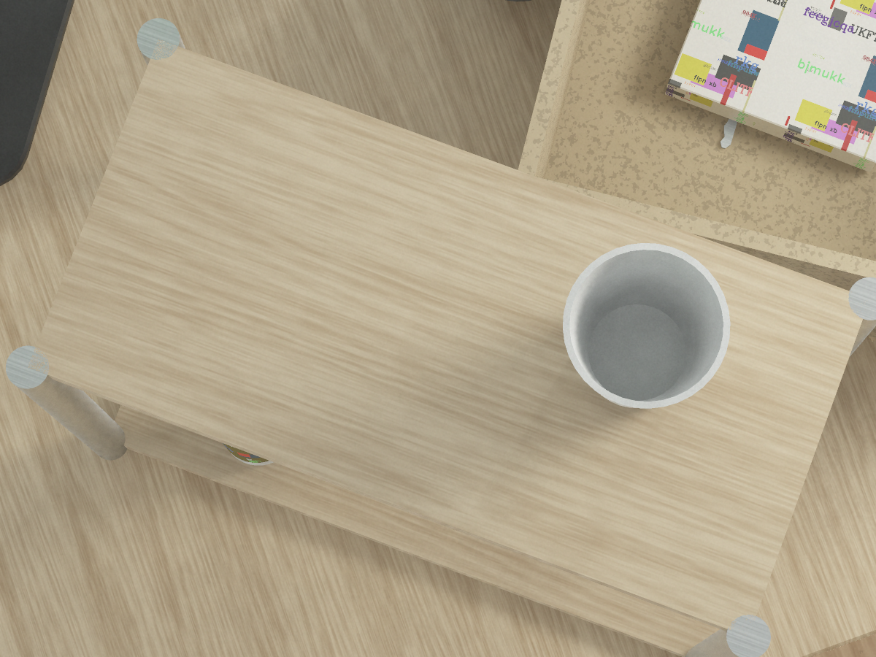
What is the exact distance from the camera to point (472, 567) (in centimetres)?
167.2

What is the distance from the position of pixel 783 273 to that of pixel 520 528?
17.1 cm

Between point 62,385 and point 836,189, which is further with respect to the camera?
point 836,189

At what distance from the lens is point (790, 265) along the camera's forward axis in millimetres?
1559

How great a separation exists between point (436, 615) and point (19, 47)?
1.329 ft

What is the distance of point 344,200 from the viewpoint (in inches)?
55.27

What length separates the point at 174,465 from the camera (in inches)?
66.66

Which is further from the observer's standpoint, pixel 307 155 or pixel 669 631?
pixel 669 631

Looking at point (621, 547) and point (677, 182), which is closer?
point (621, 547)

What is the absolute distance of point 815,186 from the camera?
1.715 metres

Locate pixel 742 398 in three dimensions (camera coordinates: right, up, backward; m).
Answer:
(0.141, -0.032, -1.387)

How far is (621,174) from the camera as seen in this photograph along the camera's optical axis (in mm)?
1718

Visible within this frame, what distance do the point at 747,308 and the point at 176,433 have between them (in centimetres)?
41.9

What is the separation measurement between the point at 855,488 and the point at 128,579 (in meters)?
0.413

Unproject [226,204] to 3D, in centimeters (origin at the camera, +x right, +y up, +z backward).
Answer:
(-9.9, 5.8, -140.4)

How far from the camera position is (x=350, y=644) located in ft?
5.524

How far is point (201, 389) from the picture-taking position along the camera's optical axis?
4.565 ft
